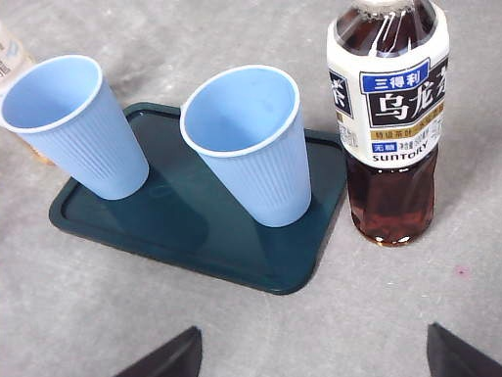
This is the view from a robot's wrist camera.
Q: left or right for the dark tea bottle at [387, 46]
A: right
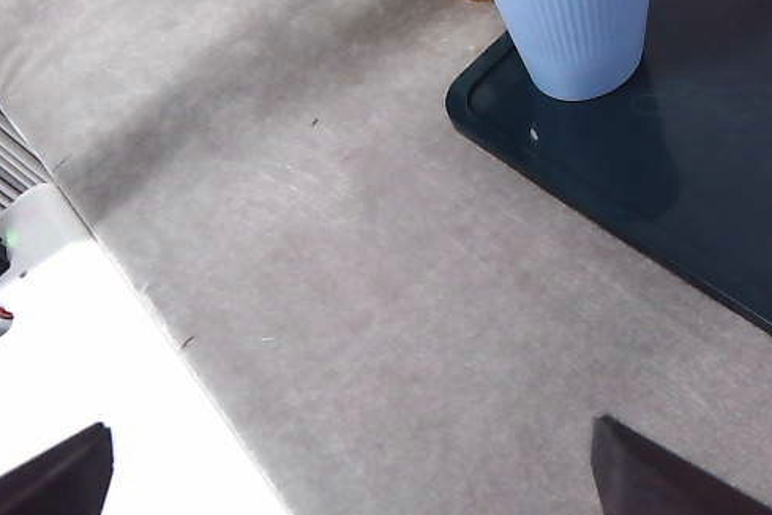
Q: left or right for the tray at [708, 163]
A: right
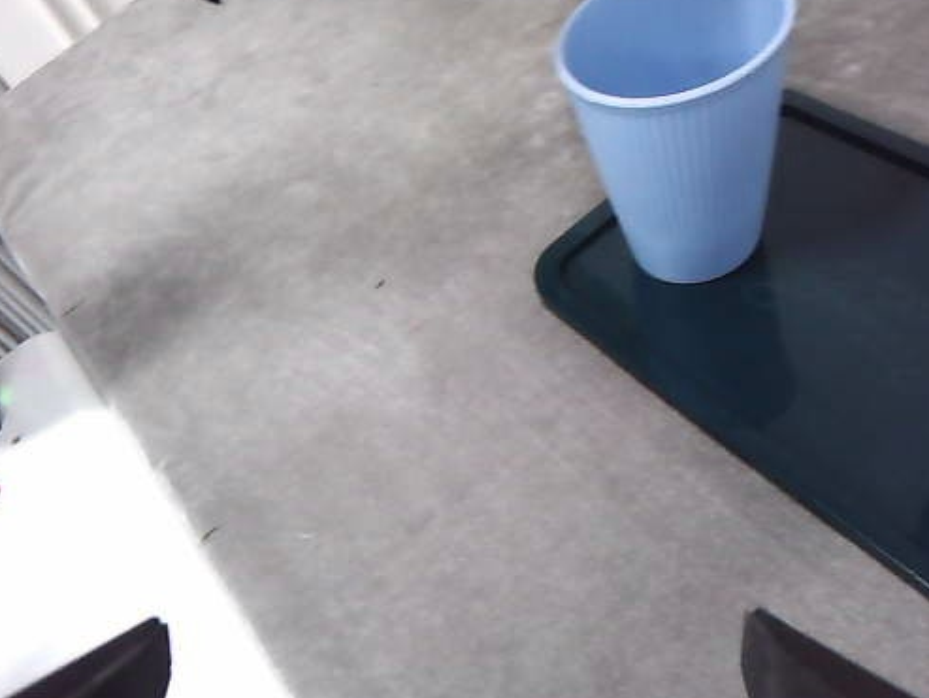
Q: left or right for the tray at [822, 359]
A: right
